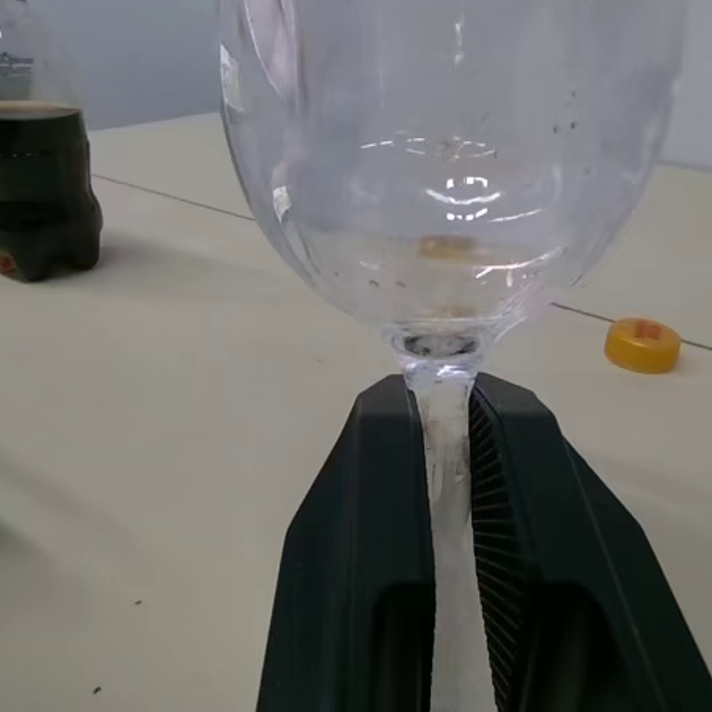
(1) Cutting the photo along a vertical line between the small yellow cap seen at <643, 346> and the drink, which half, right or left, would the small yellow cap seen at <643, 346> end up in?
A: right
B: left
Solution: A
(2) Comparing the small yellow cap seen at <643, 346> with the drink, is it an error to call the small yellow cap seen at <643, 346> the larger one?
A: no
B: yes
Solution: B
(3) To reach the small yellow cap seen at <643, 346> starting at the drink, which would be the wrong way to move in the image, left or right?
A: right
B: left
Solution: B
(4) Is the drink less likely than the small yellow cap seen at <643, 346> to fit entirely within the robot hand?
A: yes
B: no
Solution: A
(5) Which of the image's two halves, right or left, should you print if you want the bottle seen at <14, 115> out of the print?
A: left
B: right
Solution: B
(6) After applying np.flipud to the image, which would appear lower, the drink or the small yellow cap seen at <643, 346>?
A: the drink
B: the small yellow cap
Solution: A
